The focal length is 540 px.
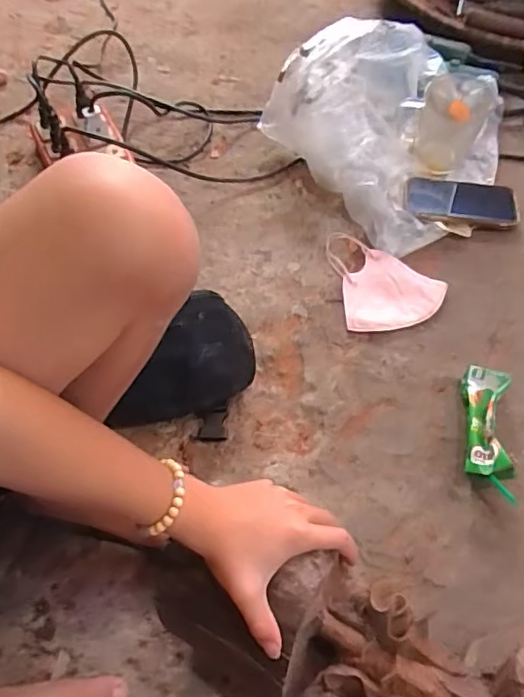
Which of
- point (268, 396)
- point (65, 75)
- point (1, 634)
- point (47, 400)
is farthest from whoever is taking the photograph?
point (65, 75)

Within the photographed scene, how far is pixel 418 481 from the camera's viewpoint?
54.8 cm

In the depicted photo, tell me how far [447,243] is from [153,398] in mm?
417

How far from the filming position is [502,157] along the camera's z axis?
764 millimetres

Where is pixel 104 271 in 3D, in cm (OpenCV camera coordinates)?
(-7.8, -3.8, 27.0)

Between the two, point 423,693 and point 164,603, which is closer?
point 423,693

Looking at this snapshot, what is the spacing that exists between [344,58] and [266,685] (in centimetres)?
68.2

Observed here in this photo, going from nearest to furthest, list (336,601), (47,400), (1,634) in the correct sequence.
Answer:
(47,400), (336,601), (1,634)

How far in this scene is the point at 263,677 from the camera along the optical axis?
37.4cm

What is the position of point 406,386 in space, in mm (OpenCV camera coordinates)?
(161, 42, 606)

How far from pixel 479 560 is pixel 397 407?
0.17 m

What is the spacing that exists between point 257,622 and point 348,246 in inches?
18.67

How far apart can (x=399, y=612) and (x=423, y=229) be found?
0.47 metres

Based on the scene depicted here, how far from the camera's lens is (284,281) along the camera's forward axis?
678 mm

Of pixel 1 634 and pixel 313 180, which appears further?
pixel 313 180

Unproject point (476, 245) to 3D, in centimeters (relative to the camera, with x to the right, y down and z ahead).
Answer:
(27.1, -13.1, 69.5)

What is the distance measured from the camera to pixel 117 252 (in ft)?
0.87

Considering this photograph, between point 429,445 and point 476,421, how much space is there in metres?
0.05

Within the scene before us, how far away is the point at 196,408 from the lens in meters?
0.57

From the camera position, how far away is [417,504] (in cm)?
53.7

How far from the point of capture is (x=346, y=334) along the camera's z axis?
25.03 inches

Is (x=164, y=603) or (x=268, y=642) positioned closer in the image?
(x=268, y=642)

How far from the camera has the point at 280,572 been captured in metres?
0.37
